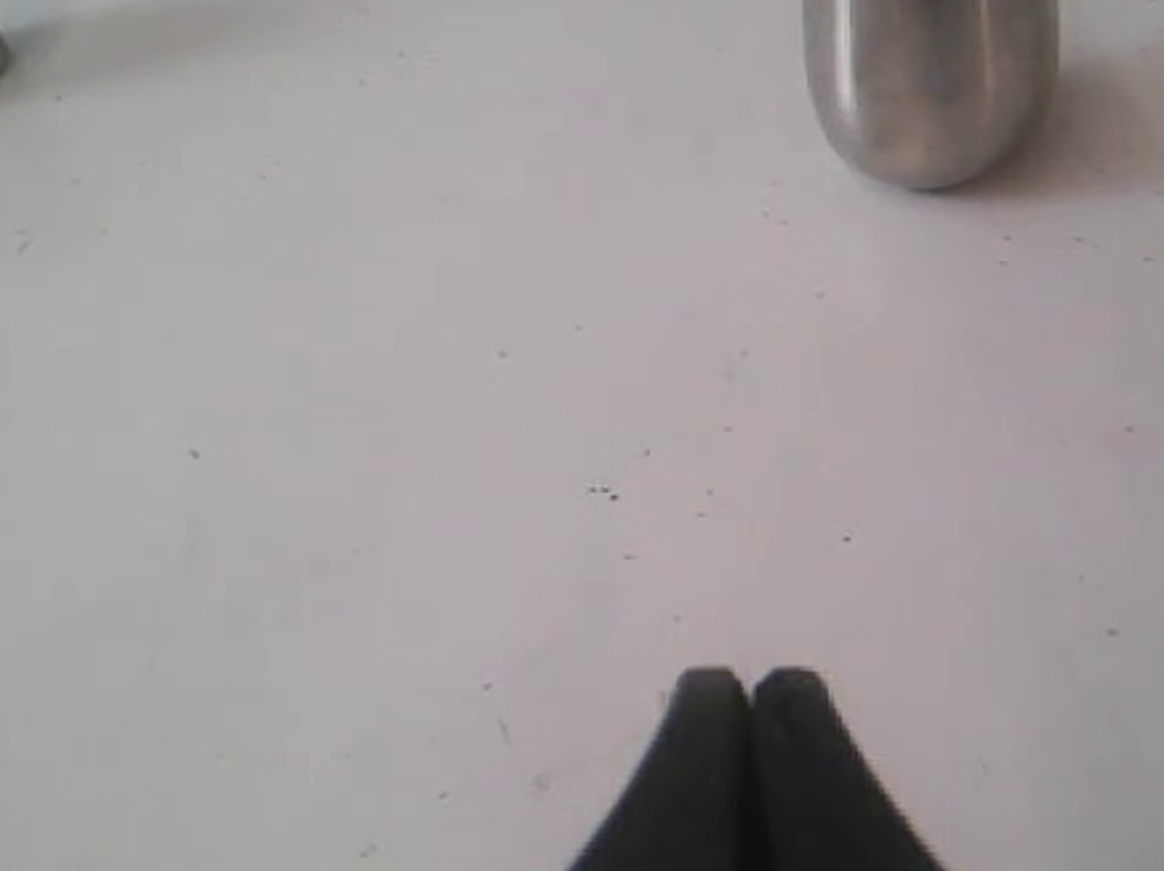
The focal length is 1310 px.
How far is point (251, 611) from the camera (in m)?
0.350
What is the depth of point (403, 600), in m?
0.344
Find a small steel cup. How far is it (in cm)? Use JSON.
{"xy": [930, 17], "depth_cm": 41.0}
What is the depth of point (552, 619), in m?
0.331
